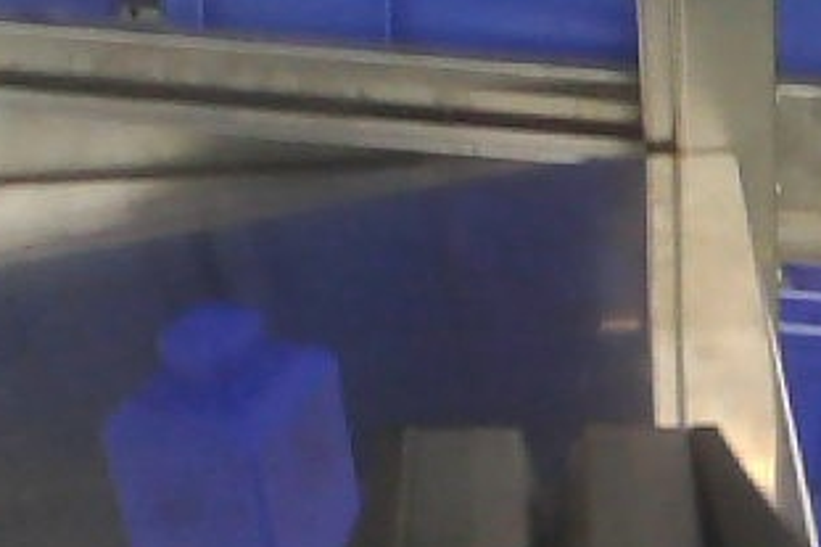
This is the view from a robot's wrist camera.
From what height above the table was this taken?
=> 248 mm
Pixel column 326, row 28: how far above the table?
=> 49 mm
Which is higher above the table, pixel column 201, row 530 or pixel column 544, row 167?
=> pixel column 201, row 530
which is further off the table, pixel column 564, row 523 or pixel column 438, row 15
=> pixel column 564, row 523
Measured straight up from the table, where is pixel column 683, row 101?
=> 28 mm
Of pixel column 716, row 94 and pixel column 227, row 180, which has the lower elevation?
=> pixel column 227, row 180
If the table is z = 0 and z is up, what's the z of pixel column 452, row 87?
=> 23 mm
